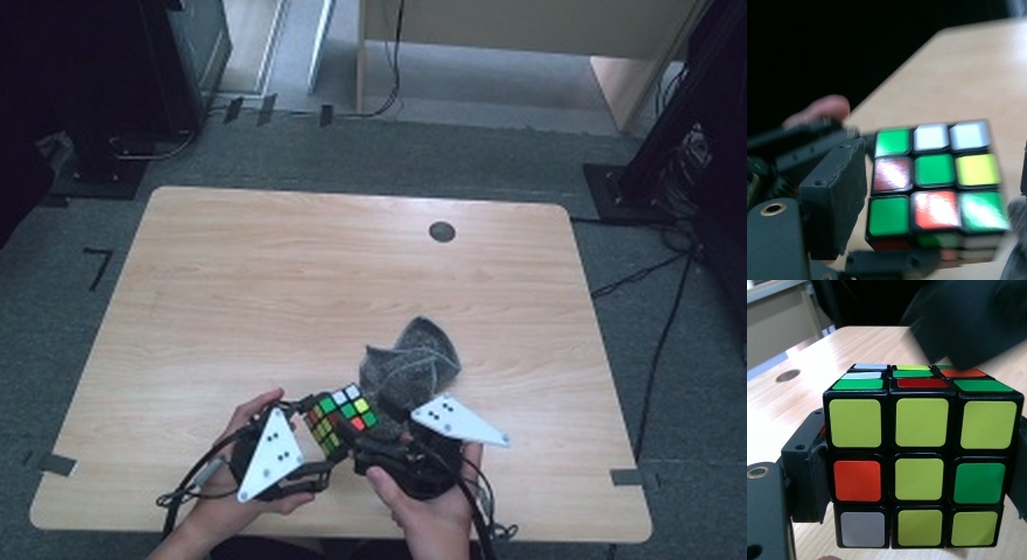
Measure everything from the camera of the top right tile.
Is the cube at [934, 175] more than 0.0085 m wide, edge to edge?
yes
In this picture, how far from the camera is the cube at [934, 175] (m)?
0.127 m
